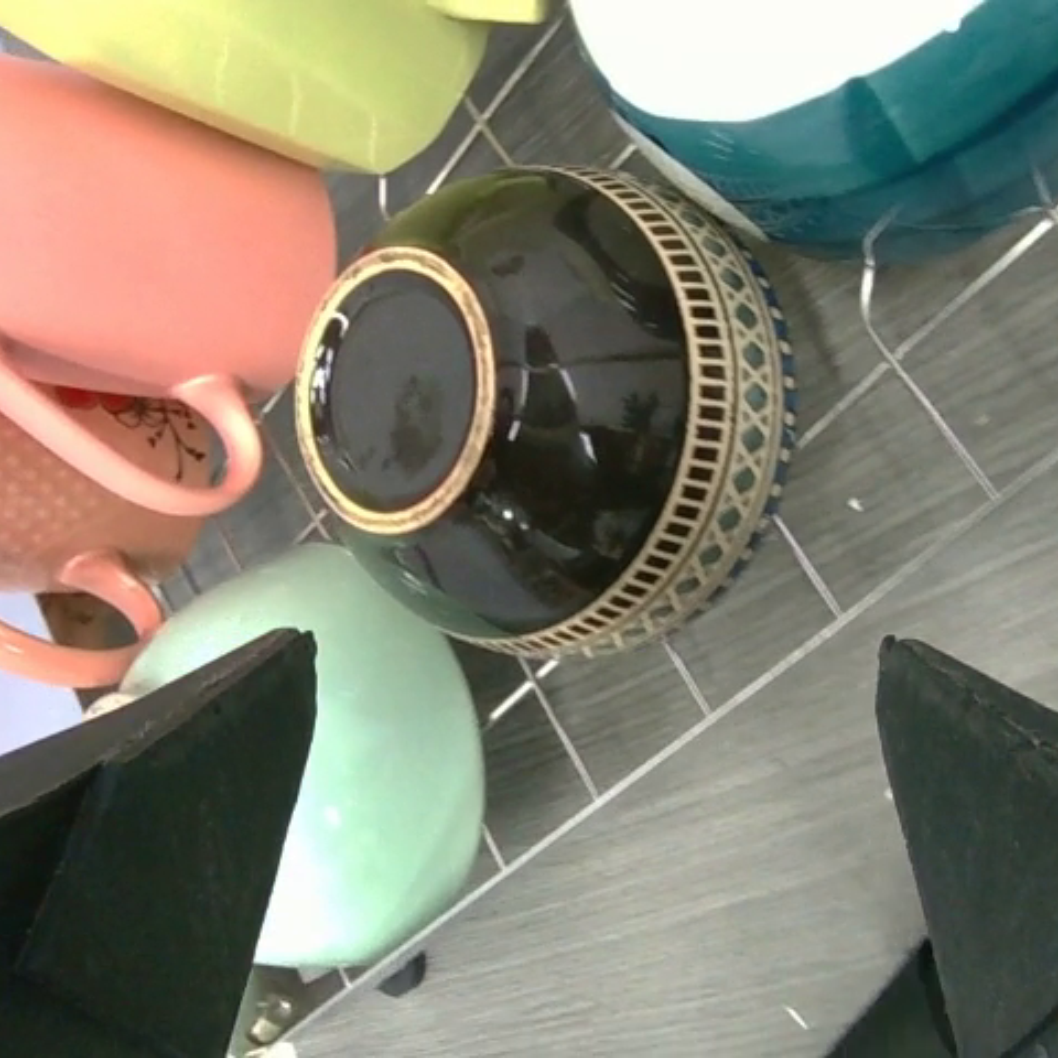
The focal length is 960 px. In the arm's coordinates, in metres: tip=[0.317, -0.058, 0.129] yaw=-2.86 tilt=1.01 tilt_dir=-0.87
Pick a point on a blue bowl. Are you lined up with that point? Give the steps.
Blue bowl: pixel (911, 159)
Where the gripper would land if lowered straight down: (837, 611)
Gap right in the image ≈ 0.045 m
Gap up in the image ≈ 0.076 m
Image right, in the arm's axes = (cos(yaw), sin(yaw)) = (cos(-2.86), sin(-2.86)) = (-0.961, -0.278)
Image up, in the arm's axes = (-sin(yaw), cos(yaw)) = (0.278, -0.961)
Move = gap right * image right + gap up * image up = 0.045 * (-0.961, -0.278) + 0.076 * (0.278, -0.961) = (-0.022, -0.086) m
Goal = tip + move = (0.317, -0.058) + (-0.022, -0.086) = (0.295, -0.144) m
Distance to move = sqrt((-0.022)^2 + (-0.086)^2) = 0.089 m
Lined up (within 0.02 m)? 0.089 >= 0.02, so no
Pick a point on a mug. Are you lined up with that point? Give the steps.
Mug: pixel (42, 230)
Where the gripper would land if lowered straight down: (837, 611)
Gap right in the image ≈ -0.134 m
Gap up in the image ≈ 0.085 m
Image right, in the arm's axes = (cos(yaw), sin(yaw)) = (cos(-2.86), sin(-2.86)) = (-0.961, -0.278)
Image up, in the arm's axes = (-sin(yaw), cos(yaw)) = (0.278, -0.961)
Move = gap right * image right + gap up * image up = -0.134 * (-0.961, -0.278) + 0.085 * (0.278, -0.961) = (0.152, -0.044) m
Goal = tip + move = (0.317, -0.058) + (0.152, -0.044) = (0.469, -0.102) m
Distance to move = sqrt(0.152^2 + (-0.044)^2) = 0.158 m
Lined up (within 0.02 m)? 0.158 >= 0.02, so no
